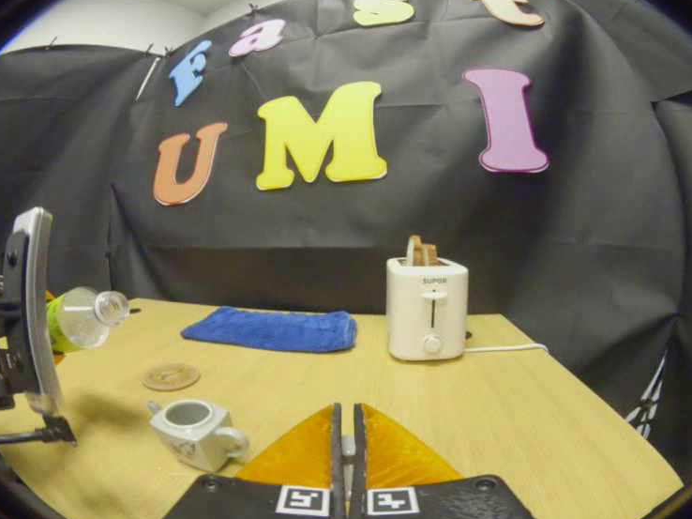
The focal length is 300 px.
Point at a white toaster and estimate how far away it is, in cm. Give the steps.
Position in the image: (427, 308)
Endpoints: (385, 309), (466, 309)
Span in pixels = 466 - 385 = 81 px
Actual span ≈ 12.7 cm
Distance from the camera = focal length · actual span / span in pixels = 300 · 12.7 / 81 = 47.0 cm
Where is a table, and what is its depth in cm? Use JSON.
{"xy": [500, 418], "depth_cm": 27.1}
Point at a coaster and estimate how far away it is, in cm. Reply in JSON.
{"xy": [171, 376], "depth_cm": 36.0}
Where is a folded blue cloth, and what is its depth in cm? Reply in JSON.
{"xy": [270, 328], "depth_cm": 57.6}
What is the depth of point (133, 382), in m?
0.329
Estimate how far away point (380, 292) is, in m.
0.694
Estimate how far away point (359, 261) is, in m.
0.690
